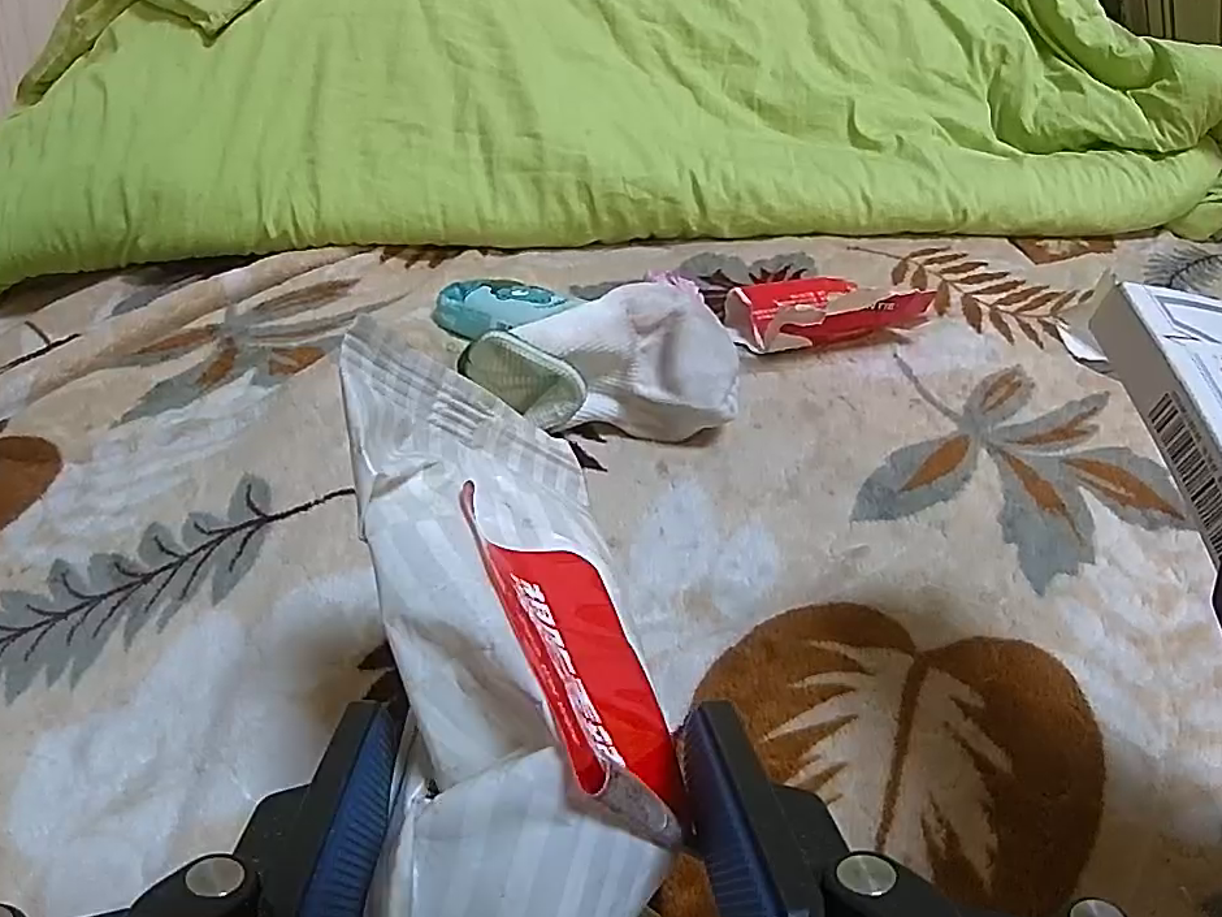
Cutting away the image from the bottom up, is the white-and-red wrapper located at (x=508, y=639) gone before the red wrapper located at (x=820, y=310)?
Yes.
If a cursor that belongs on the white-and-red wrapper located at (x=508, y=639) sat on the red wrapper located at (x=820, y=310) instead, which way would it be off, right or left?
Right.
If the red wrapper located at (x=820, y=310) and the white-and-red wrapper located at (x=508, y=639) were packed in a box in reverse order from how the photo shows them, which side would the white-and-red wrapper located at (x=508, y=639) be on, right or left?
Right.
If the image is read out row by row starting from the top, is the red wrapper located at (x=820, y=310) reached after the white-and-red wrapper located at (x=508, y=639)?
No.
